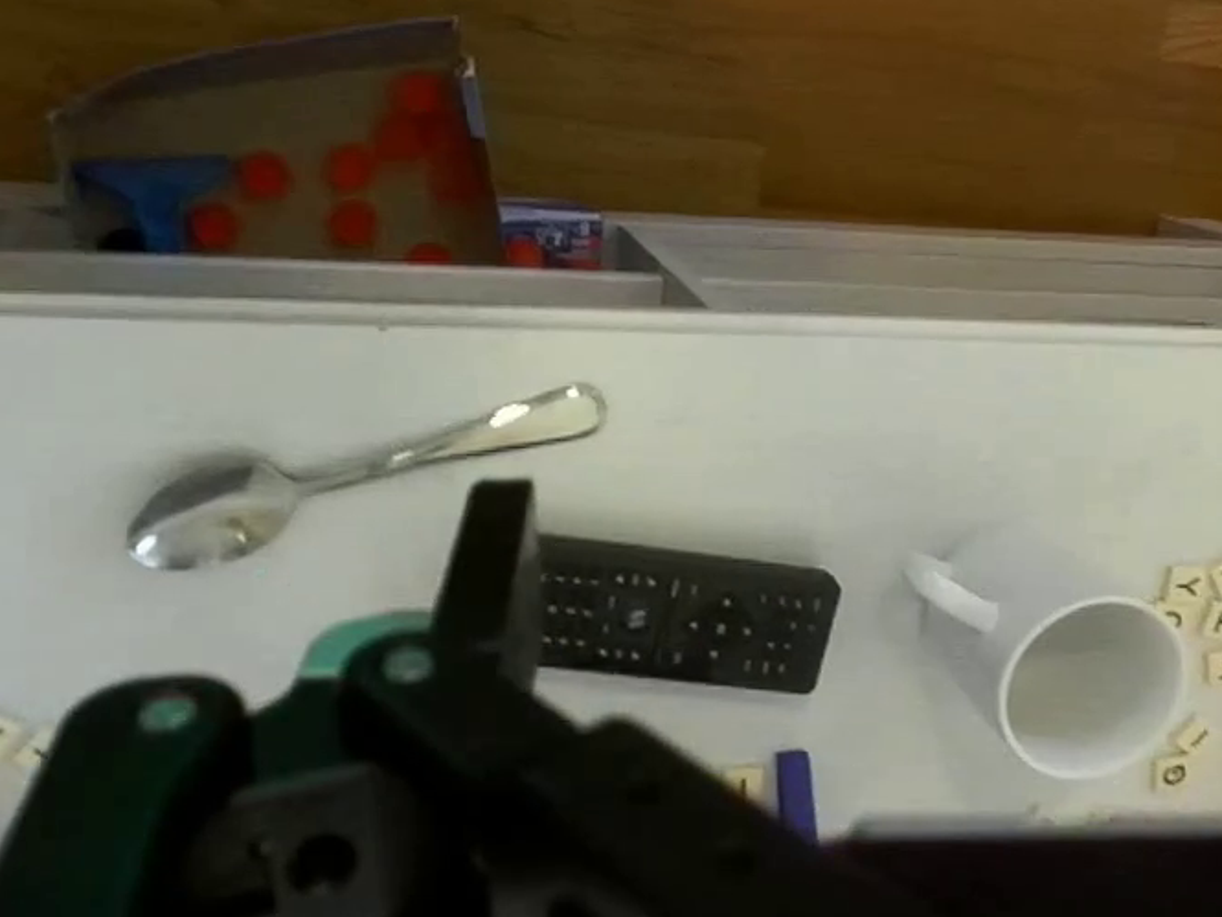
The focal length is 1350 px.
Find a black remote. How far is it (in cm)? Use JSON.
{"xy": [690, 612], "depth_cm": 57.4}
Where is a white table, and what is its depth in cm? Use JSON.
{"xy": [938, 429], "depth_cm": 59.8}
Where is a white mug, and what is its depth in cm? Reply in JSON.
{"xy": [1094, 688], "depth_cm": 58.7}
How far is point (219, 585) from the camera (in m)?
0.554
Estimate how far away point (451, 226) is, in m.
1.047
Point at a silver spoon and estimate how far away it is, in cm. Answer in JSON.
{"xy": [368, 465], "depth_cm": 55.1}
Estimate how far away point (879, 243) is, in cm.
105.6
